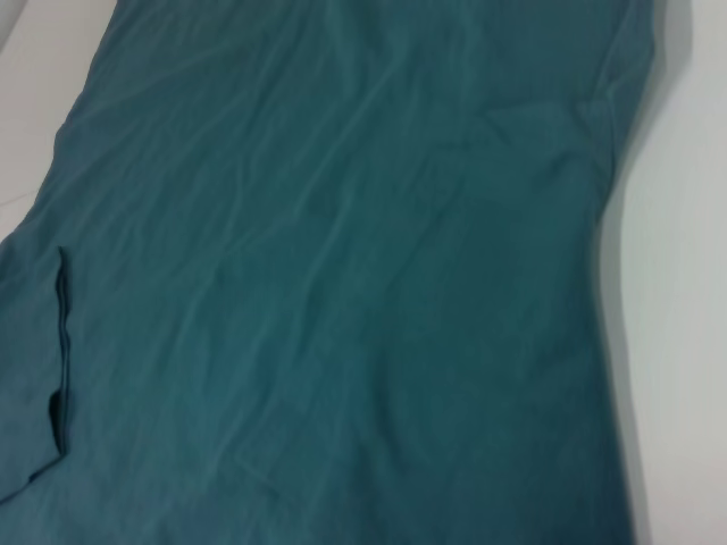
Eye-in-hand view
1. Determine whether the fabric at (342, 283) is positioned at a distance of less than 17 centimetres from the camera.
no
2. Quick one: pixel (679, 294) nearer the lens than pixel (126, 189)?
yes
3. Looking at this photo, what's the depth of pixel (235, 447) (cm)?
~31.3 centimetres
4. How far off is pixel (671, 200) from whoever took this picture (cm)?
~24.4 centimetres
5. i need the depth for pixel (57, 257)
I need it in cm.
~52.1 centimetres
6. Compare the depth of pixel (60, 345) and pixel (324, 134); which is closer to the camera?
pixel (324, 134)
